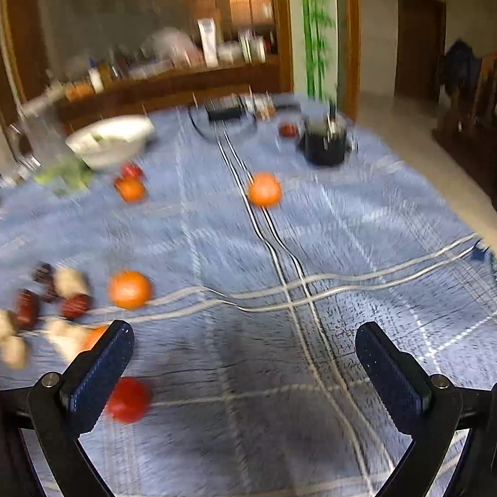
Q1. Quick check: width of the orange located at (x=264, y=192)?
A1. 3.5cm

Q2. How far does the camera sit from the orange located at (x=264, y=192)?
A2. 27.7cm

